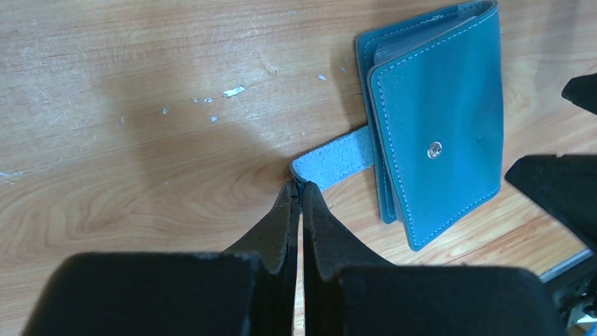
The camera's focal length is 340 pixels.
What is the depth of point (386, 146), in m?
0.147
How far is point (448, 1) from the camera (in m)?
0.163
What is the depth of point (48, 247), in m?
0.122
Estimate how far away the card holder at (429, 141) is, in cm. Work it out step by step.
Actual size ~ 11.4 cm
Opposite edges: (379, 206), (487, 0)
Apparent size = sqrt((487 - 379)**2 + (206 - 0)**2) = 233 px
Depth = focal length * actual size / apparent size = 340 * 11.4 / 233 = 16.6 cm
